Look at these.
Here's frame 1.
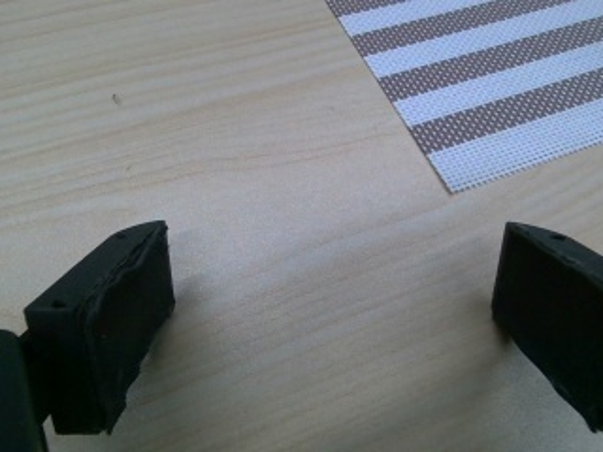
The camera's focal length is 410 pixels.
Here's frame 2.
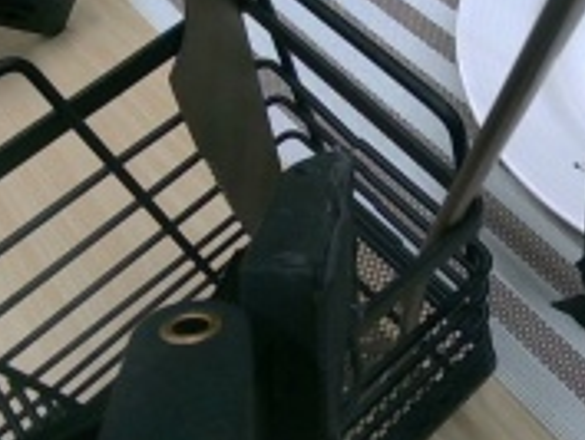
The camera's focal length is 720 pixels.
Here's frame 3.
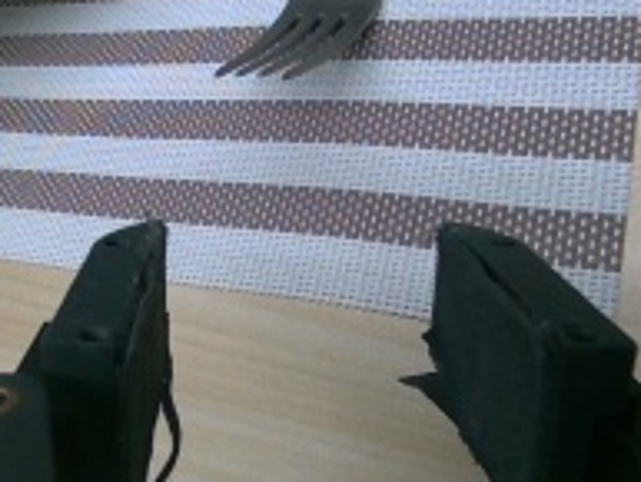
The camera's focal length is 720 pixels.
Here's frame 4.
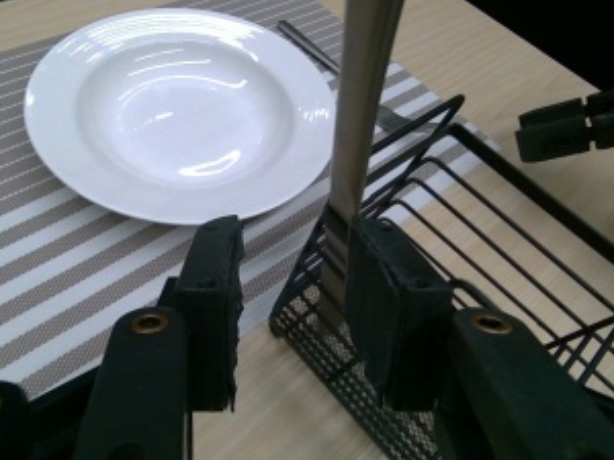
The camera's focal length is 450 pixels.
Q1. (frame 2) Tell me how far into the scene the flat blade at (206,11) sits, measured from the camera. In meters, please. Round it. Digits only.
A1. 0.16

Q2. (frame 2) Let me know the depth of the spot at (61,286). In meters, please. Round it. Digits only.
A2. 0.29

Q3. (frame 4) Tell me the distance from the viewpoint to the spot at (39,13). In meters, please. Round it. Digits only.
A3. 0.37

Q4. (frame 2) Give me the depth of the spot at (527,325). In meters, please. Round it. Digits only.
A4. 0.24

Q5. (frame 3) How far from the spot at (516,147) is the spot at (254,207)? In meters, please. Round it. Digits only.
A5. 0.06

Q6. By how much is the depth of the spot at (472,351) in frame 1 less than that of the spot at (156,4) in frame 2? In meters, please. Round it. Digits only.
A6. 0.26

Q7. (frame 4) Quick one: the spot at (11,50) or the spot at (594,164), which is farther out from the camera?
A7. spot at (594,164)

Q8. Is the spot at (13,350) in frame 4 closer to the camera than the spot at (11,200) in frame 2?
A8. Yes

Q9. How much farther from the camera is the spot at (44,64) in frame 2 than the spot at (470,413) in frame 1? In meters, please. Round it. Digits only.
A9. 0.26

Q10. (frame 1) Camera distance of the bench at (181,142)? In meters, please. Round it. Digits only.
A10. 0.13

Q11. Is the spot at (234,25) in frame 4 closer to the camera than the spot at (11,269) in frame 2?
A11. No

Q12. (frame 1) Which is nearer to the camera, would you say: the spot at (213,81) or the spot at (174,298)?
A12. spot at (174,298)

